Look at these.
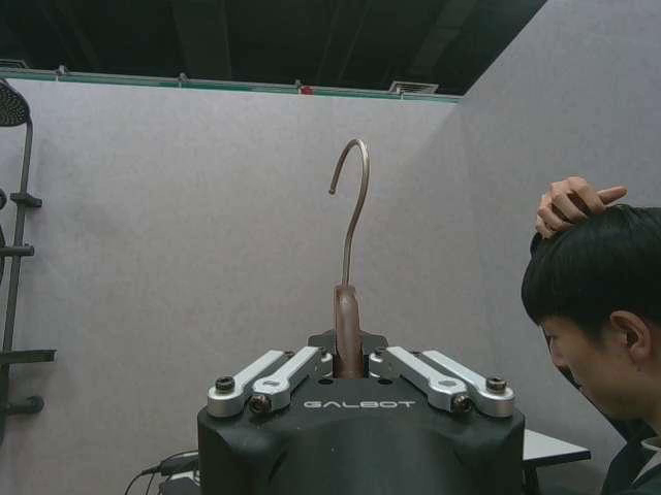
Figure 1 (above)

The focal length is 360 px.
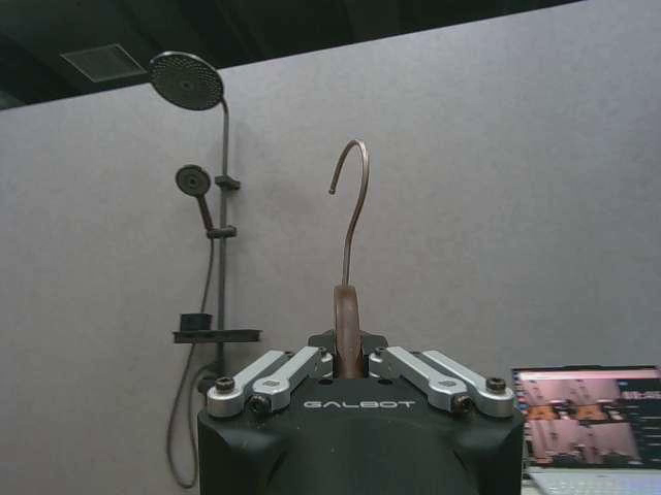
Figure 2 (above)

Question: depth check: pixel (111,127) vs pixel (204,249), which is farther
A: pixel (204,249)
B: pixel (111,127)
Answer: B

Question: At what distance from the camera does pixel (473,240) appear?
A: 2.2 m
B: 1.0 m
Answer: B

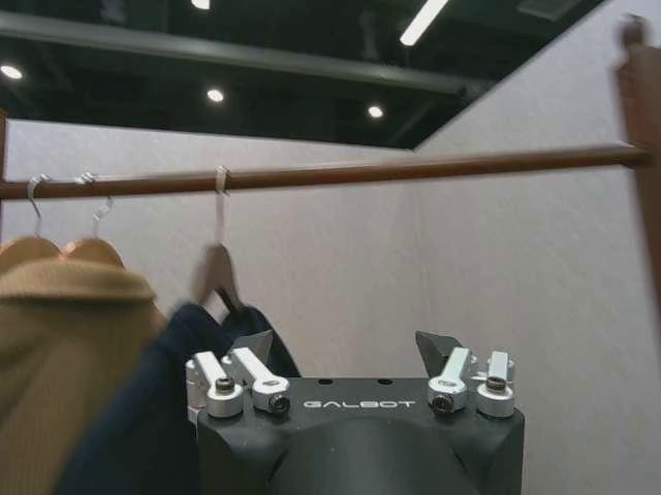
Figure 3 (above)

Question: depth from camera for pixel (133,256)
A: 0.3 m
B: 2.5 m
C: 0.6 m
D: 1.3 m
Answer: D

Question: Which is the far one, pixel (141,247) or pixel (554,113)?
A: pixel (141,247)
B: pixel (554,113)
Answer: A

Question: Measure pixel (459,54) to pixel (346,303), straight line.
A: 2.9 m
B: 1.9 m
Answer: A

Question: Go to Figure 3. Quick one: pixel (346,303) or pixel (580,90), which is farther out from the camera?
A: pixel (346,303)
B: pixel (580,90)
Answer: A

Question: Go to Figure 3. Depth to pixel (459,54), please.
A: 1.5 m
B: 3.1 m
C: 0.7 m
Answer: B

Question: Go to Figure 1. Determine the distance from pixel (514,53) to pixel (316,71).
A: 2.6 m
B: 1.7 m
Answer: A

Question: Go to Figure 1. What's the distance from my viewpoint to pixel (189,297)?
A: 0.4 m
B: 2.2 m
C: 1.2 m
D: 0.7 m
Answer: C

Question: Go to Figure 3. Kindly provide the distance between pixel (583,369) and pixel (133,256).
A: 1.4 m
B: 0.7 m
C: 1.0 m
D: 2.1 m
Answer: A

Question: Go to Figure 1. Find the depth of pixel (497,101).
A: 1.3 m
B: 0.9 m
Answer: A

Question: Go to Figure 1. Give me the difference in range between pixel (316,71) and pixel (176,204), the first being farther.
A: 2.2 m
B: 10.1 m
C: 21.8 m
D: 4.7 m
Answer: A

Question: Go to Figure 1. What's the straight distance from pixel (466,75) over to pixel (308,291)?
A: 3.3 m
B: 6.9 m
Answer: A

